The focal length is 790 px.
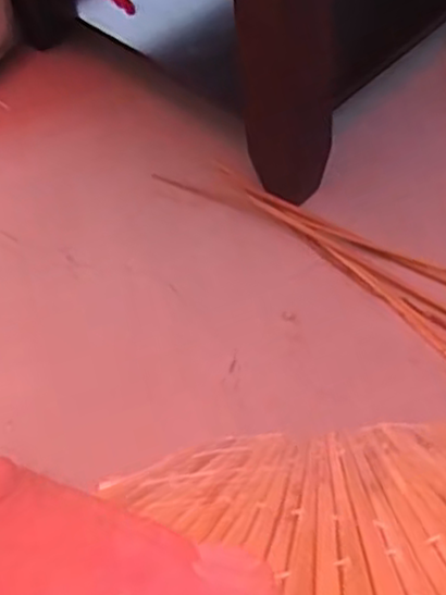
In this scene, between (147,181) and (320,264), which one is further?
(147,181)

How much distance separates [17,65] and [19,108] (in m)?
0.10

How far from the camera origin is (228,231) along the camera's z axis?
3.455 ft

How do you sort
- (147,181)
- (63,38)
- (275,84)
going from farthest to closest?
(63,38)
(147,181)
(275,84)

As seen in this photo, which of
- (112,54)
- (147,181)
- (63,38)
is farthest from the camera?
(63,38)

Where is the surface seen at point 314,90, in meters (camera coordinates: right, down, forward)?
(0.120, -0.268, 0.996)

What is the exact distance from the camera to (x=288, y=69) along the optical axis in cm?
96.5

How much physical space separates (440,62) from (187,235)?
49.8cm

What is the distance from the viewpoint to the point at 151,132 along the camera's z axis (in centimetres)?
115.9

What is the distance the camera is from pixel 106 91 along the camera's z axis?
1201mm

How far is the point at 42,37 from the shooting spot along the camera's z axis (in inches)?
54.36

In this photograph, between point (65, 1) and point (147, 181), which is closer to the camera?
point (147, 181)

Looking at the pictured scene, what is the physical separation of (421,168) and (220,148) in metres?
0.29

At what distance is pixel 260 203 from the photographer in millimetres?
1070

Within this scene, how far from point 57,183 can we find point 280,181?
0.34m

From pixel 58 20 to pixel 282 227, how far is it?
619 millimetres

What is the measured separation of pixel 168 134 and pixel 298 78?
9.91 inches

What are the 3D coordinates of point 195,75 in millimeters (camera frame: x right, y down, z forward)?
(-43, -339, 1170)

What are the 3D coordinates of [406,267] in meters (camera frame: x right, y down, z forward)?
(0.234, -0.040, 1.010)

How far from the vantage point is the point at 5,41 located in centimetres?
126.9

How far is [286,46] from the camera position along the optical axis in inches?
36.99

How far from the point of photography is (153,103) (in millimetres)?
1185

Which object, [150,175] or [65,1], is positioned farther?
[65,1]
